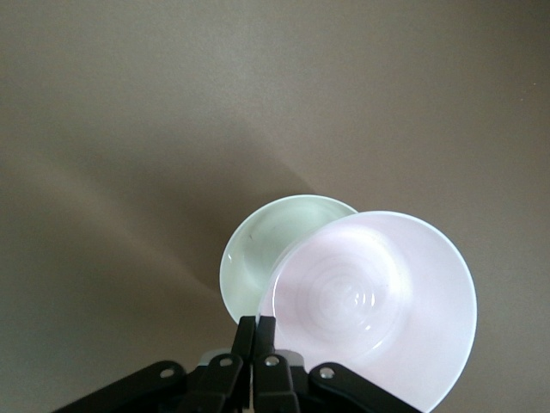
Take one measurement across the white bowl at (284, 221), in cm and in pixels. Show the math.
Actual size ≈ 11.4 cm
Edge pixels: (222, 295), (320, 196)
Size in the image = √((320 - 222)² + (295 - 196)²) = 139 px
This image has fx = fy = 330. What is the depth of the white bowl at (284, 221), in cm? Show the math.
Depth = focal length · actual size / size in the image = 330 · 11.4 / 139 = 27.1 cm
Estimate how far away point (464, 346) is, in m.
0.162
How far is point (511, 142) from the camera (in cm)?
28.1
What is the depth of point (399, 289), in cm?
19.2
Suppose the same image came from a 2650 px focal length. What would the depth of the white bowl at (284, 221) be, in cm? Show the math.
Depth = focal length · actual size / size in the image = 2650 · 11.4 / 139 = 217.3 cm
